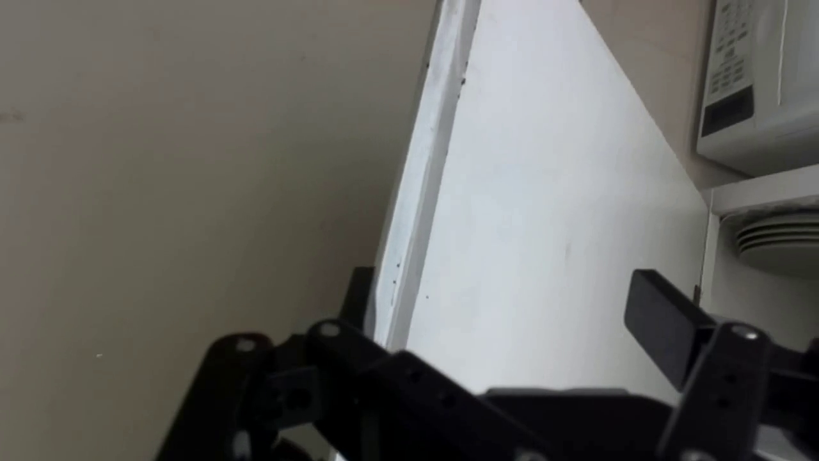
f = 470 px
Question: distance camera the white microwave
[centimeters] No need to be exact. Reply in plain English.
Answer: The camera is separated from the white microwave by 59 centimeters.

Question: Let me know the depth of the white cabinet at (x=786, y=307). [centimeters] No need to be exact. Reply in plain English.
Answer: The camera is separated from the white cabinet at (x=786, y=307) by 67 centimeters.

